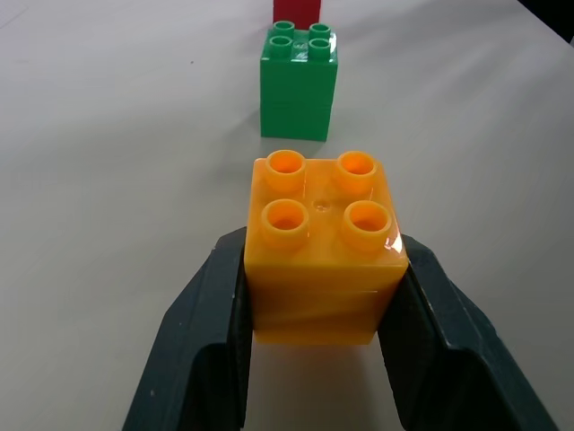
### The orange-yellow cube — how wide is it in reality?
3 cm

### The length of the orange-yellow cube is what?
5 cm

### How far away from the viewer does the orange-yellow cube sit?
7 cm

